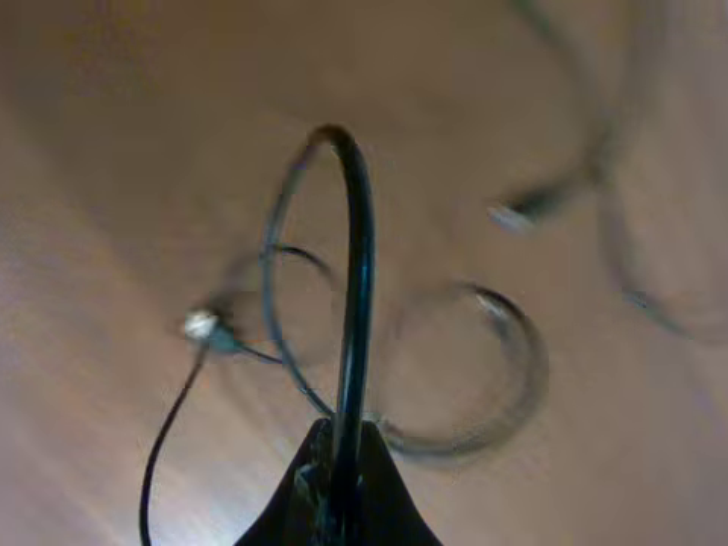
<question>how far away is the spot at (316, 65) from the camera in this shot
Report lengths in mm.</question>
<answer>Approximately 277 mm</answer>
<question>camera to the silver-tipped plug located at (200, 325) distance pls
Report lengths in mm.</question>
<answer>Approximately 276 mm</answer>
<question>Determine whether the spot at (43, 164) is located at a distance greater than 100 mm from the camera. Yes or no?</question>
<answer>Yes</answer>
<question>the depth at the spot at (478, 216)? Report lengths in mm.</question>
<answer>Approximately 316 mm</answer>
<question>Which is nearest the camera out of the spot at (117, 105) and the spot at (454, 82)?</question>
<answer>The spot at (117, 105)</answer>
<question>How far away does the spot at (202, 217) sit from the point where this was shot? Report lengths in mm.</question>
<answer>Approximately 269 mm</answer>
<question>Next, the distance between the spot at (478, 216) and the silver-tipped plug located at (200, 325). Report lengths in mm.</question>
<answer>Approximately 182 mm</answer>
